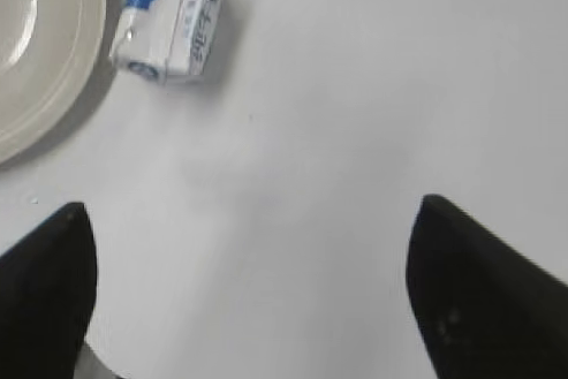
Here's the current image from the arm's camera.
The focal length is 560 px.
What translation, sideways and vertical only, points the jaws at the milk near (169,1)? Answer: 3.4 cm to the left and 2.2 cm up.
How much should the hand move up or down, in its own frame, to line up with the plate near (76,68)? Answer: 3.1 cm down.
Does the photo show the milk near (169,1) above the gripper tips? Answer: Yes.
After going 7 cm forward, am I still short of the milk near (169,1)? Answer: Yes.
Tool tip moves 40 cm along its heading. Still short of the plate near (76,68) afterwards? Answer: No.
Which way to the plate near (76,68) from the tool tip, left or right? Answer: Left.
